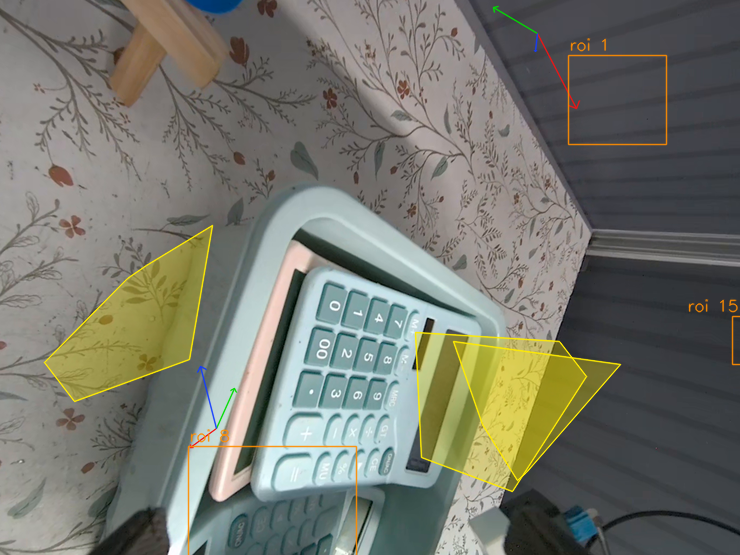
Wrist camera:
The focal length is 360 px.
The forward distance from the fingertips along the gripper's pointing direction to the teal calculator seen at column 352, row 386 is 10.4 cm.
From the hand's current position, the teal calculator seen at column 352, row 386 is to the right.
